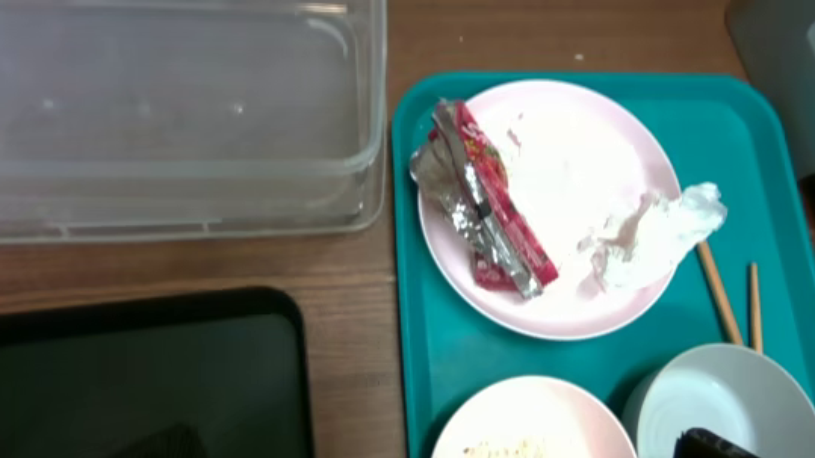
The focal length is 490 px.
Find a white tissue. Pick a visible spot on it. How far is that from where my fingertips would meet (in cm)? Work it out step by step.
Where the fingertips would meet: at (437, 447), depth ≈ 9.5 cm
White tissue: at (646, 239), depth ≈ 31.1 cm
Ahead = object depth - fingertip depth = 31.1 - 9.5 = 21.6 cm
Right of the fingertips ≈ 13.0 cm
Down from the fingertips ≈ -5.5 cm
Distance = √(ahead² + right² + down²) = √(21.6² + 13.0² + (-5.5)²) = 25.8 cm
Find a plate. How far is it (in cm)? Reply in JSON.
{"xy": [596, 164], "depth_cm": 35.7}
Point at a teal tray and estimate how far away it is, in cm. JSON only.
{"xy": [706, 115], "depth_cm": 38.8}
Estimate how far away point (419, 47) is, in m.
0.37
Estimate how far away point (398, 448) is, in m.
0.30
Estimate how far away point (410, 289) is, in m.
0.32
